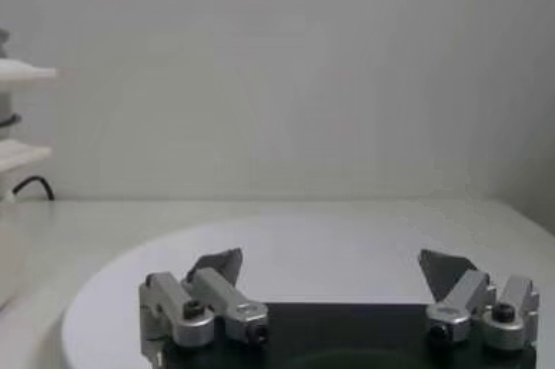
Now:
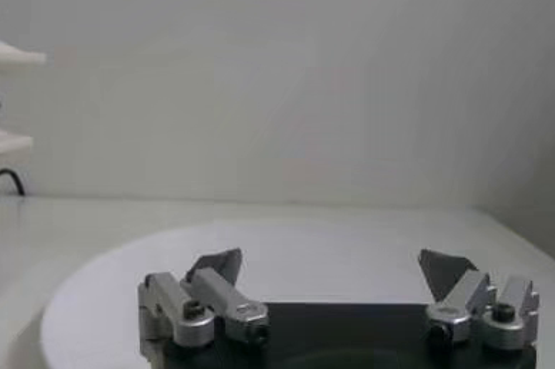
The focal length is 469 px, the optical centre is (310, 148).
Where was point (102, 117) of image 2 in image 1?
[120, 121]
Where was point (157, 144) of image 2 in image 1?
[174, 145]
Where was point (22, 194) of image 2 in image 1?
[51, 199]
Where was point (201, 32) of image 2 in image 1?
[211, 33]
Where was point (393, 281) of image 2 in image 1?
[399, 277]
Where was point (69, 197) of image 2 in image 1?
[93, 199]
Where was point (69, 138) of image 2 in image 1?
[90, 143]
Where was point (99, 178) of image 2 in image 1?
[120, 180]
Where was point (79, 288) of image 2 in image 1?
[99, 289]
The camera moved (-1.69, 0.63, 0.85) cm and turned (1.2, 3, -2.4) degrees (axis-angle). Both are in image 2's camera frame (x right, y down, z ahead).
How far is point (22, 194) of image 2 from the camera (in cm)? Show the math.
In image 1: (51, 199)
Lens distortion: small
Corrected for the turn = (51, 199) rotated by (-1.2, -3, 2.4) degrees = (15, 199)
Disparity in x = 15 - 22 = -7 px, too small to triangulate
Depth by eye ~ 63.6 cm
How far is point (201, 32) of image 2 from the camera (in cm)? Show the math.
In image 1: (211, 33)
Lens distortion: small
Corrected for the turn = (211, 33) rotated by (-1.2, -3, 2.4) degrees = (190, 37)
Disparity in x = 190 - 201 = -11 px
Pixels from centre = 190 - 310 = -120 px
Depth = (focal length * move right - pixels from centre * move ahead) / disparity = (469 * (-1.69) - (-120) * 0.85) / (-11) = (-792.61 - (-102)) / (-11) = -690.61 / (-11) = 62.8 cm
